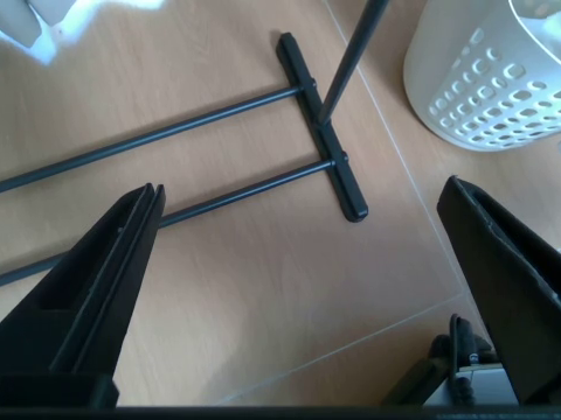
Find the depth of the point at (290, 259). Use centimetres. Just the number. 71.2
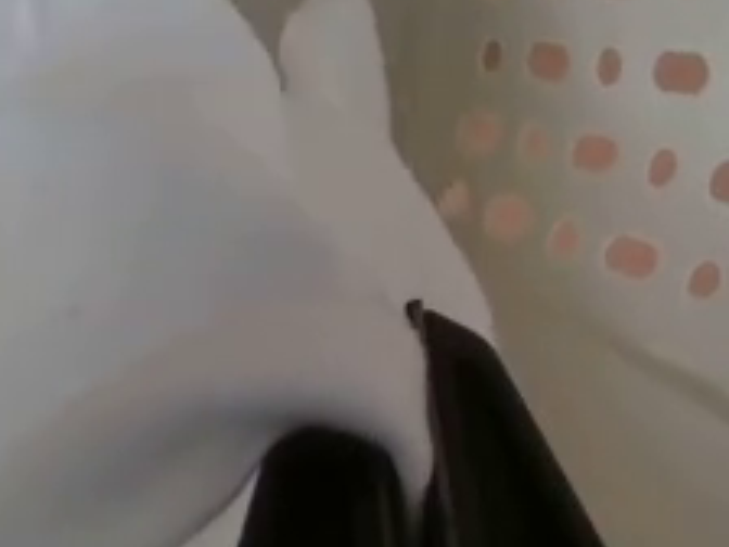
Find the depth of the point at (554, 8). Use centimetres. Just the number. 42.2
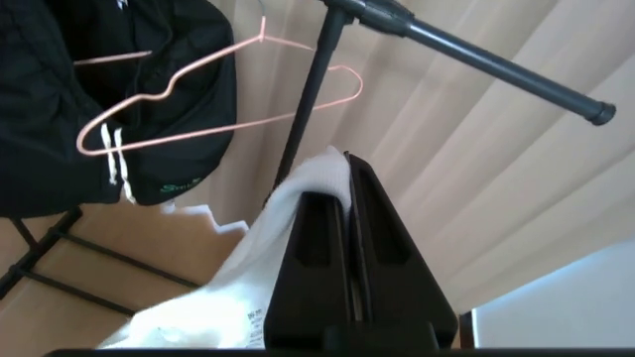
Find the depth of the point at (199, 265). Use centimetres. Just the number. 134.1
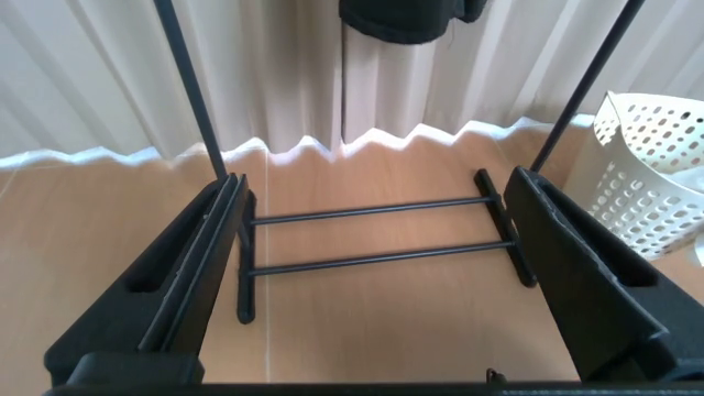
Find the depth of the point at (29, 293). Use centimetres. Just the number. 92.4
